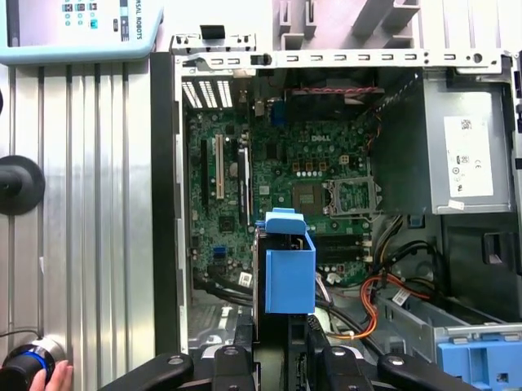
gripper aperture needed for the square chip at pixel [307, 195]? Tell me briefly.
A grasp on the square chip at pixel [307, 195] requires a jaw opening of about 41mm.
